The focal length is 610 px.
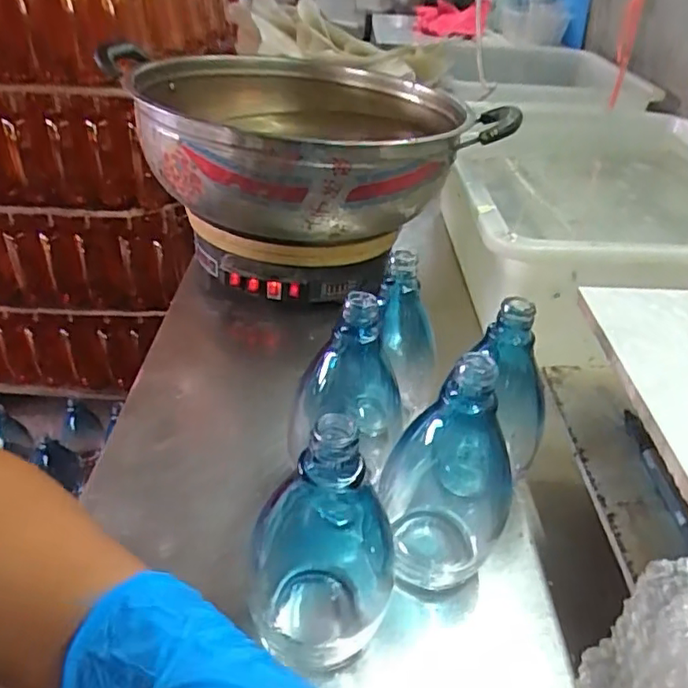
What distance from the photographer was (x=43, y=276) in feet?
4.14

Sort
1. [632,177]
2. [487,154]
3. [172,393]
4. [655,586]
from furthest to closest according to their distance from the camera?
1. [487,154]
2. [632,177]
3. [172,393]
4. [655,586]

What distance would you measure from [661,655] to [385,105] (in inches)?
27.74

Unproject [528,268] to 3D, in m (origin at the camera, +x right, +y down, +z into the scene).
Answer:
(0.148, -0.060, 0.488)

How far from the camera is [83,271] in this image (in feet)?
4.09

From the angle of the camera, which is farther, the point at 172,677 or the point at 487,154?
the point at 487,154

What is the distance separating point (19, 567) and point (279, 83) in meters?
0.73

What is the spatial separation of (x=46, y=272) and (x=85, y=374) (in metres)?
0.24

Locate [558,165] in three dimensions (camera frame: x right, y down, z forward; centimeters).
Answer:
(33.2, -27.6, 94.2)

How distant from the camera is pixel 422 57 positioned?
1.15 m

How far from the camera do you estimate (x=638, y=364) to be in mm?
356

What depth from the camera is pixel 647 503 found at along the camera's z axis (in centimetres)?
36.0

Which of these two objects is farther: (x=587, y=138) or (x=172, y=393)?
(x=587, y=138)

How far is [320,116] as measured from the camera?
82.3 cm

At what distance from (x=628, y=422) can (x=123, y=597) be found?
343mm

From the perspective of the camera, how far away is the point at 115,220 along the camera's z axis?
118.8cm

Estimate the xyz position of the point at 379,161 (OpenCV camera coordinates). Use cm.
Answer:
(2.9, -15.2, 50.9)

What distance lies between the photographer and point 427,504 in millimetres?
410

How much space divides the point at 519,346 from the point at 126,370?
44.94 inches

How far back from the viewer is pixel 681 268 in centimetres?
48.5

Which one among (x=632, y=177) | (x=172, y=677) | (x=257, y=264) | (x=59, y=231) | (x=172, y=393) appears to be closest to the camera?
(x=172, y=677)

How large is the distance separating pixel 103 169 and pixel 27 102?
0.18m

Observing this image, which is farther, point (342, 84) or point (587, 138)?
point (587, 138)
